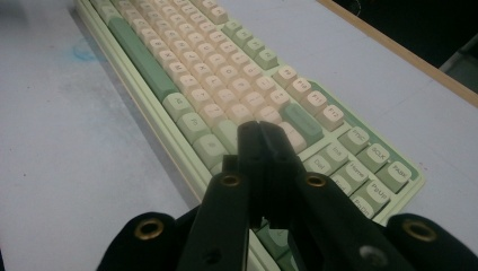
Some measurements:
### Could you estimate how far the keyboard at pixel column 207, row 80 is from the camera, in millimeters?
209 millimeters

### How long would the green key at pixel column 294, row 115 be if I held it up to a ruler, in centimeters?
4 centimeters

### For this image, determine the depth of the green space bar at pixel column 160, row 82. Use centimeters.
20 centimeters

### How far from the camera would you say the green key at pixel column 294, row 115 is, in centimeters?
20 centimeters

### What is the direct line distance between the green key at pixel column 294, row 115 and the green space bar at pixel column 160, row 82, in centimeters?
11 centimeters

